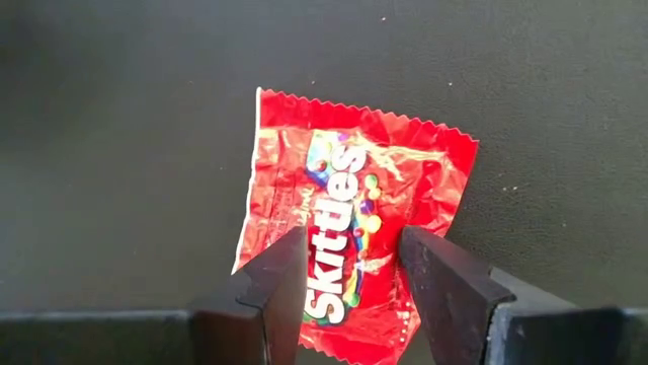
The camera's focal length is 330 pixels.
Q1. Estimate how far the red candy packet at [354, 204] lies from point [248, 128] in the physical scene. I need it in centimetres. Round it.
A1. 5 centimetres

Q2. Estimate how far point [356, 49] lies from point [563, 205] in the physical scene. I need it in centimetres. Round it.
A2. 8 centimetres

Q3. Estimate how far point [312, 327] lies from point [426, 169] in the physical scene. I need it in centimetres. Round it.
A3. 6 centimetres

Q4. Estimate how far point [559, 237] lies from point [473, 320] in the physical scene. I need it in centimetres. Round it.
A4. 5 centimetres

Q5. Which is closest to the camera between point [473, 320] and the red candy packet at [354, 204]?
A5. point [473, 320]

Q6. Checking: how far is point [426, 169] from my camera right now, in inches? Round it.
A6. 4 inches

